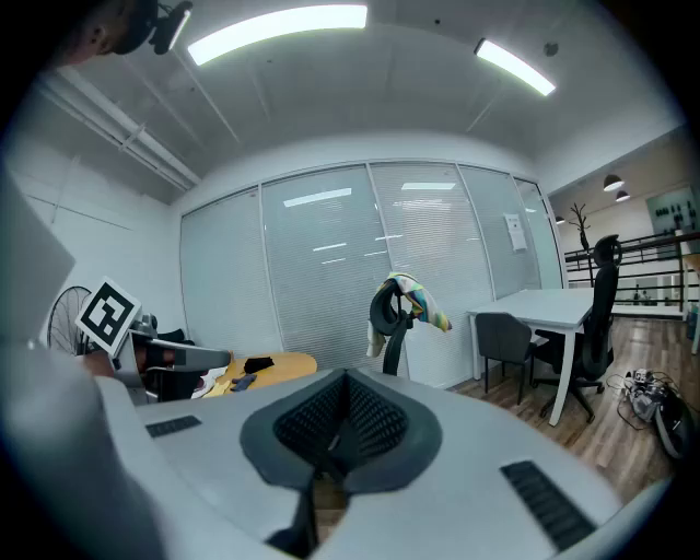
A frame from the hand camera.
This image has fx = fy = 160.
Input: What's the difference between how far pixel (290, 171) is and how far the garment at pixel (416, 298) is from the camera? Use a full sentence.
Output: Along the optical axis, pixel (290, 171) is offset behind the garment at pixel (416, 298) by 2.7 feet.
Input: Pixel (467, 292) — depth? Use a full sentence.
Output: The depth at pixel (467, 292) is 4.6 feet.
